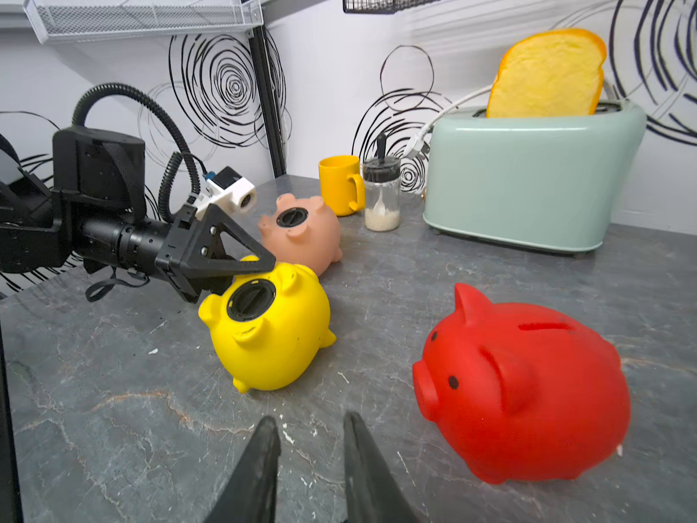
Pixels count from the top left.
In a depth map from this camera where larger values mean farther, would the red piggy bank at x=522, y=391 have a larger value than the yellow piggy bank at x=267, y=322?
no
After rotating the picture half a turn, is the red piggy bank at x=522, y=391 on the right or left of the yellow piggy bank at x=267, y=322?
left
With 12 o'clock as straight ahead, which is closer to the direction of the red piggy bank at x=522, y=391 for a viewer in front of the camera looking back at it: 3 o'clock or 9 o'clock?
9 o'clock
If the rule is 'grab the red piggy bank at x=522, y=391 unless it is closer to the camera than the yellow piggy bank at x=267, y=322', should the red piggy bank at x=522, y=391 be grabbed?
no
